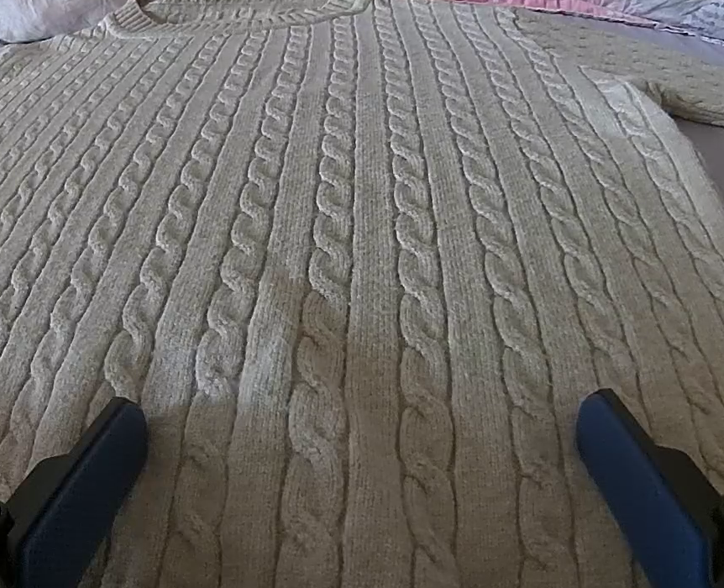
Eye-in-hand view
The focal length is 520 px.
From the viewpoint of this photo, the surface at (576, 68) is 26.7 cm away.
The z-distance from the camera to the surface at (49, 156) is 21.4 cm.
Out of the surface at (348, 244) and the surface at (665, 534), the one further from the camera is the surface at (348, 244).
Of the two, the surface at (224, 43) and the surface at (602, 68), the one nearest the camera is the surface at (602, 68).
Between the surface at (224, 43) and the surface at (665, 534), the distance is 35.7 cm.
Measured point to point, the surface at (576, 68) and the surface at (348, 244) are 20.2 cm apart.
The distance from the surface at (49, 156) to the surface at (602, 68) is 31.2 cm.
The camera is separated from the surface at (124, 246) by 16.4 cm.
